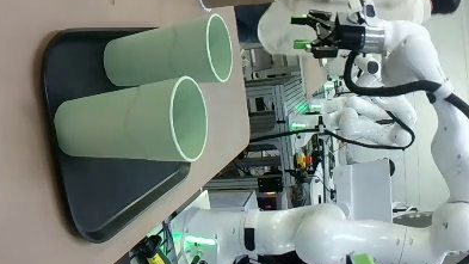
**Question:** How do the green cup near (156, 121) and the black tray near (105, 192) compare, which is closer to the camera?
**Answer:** The green cup, I think.

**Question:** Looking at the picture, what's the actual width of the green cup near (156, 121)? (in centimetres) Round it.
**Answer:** Roughly 7 cm.

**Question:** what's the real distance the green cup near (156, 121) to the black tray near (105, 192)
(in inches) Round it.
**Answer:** Best guess: 8 in.

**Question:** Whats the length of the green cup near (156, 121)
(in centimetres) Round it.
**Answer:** Probably 17 cm.

